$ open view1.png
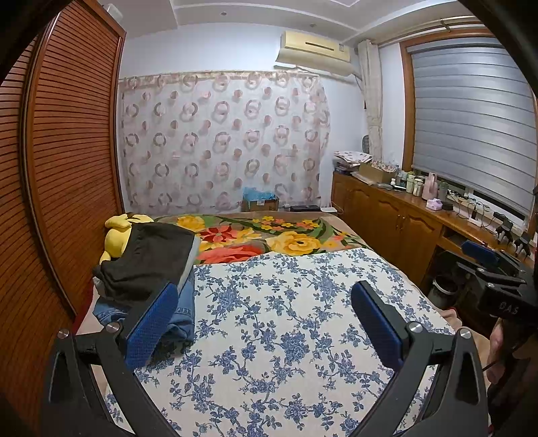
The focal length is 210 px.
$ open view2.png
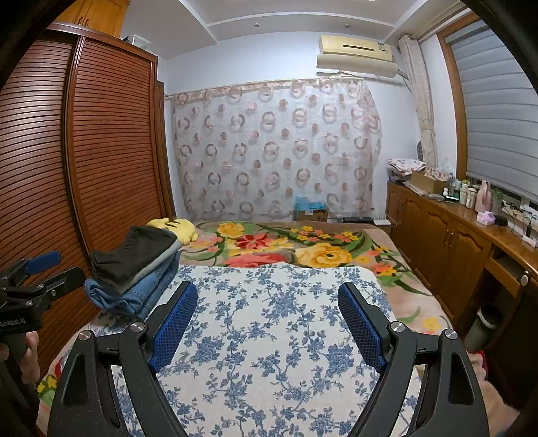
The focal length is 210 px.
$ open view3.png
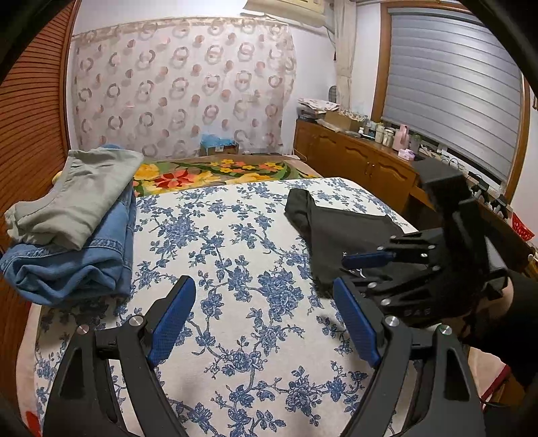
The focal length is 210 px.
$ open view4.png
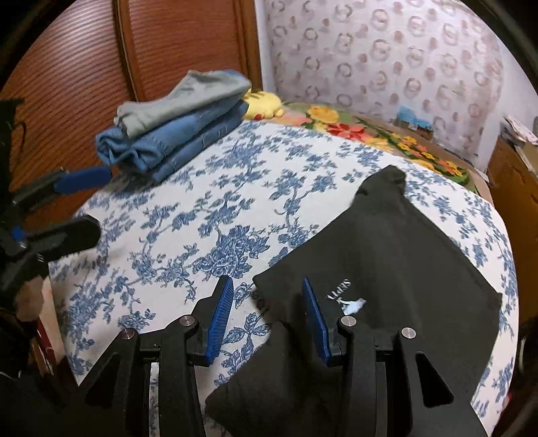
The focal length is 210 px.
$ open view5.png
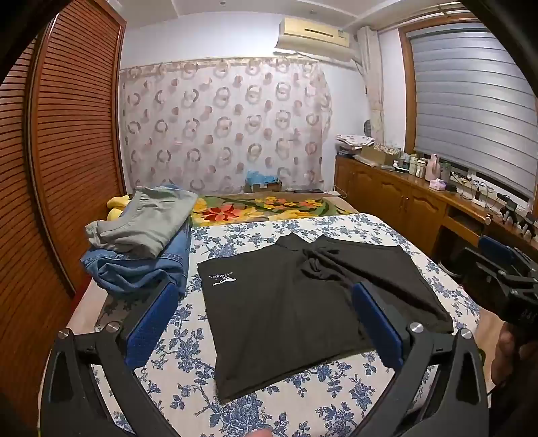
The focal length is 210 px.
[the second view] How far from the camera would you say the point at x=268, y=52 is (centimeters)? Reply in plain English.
The camera sees the point at x=268, y=52 at a depth of 163 cm.
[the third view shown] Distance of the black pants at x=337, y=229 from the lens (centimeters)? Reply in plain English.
The estimated depth of the black pants at x=337, y=229 from the camera is 31 cm.
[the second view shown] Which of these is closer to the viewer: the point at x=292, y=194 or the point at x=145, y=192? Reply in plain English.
Between the point at x=145, y=192 and the point at x=292, y=194, the nearer to the camera turns out to be the point at x=145, y=192.
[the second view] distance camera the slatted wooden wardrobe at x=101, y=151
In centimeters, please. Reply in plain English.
Seen from the camera, the slatted wooden wardrobe at x=101, y=151 lies at a depth of 76 cm.
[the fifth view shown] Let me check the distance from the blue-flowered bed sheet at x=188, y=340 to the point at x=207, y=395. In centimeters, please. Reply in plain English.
In the real scene, the blue-flowered bed sheet at x=188, y=340 and the point at x=207, y=395 are separated by 8 cm, point to point.
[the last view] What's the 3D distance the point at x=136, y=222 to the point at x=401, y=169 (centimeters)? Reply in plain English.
The point at x=401, y=169 lies at a distance from the point at x=136, y=222 of about 201 cm.
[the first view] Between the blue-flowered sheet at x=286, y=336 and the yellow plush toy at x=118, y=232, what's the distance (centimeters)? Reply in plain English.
Measured point to point, the blue-flowered sheet at x=286, y=336 and the yellow plush toy at x=118, y=232 are 95 cm apart.
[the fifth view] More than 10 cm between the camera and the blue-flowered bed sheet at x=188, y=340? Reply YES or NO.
YES
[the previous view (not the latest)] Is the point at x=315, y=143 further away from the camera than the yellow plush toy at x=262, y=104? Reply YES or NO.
NO
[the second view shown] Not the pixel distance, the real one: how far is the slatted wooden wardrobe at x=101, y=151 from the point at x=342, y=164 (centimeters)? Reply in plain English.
The distance separating the slatted wooden wardrobe at x=101, y=151 and the point at x=342, y=164 is roughly 204 cm.
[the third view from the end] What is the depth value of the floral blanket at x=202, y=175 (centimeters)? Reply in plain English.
From where the picture was taken, the floral blanket at x=202, y=175 is about 108 cm away.
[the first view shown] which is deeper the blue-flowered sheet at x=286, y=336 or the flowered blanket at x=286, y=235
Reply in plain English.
Depth comparison of the blue-flowered sheet at x=286, y=336 and the flowered blanket at x=286, y=235: the farther is the flowered blanket.
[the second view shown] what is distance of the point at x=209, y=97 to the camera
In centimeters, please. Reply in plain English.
The camera's distance to the point at x=209, y=97 comes out to 187 cm.
